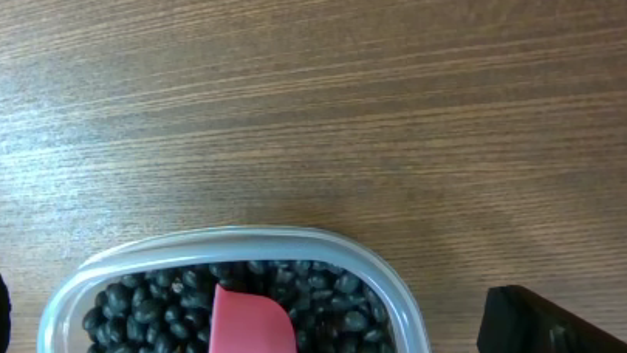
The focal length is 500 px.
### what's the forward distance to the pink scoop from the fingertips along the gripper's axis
2.5 inches in the pointing direction.

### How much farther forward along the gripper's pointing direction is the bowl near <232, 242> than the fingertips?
It's 3.4 inches.

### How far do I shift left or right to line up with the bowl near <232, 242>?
Around 0.3 inches to the left.

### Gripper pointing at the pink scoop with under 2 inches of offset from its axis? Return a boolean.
false

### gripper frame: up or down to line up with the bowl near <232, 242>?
Shift down.

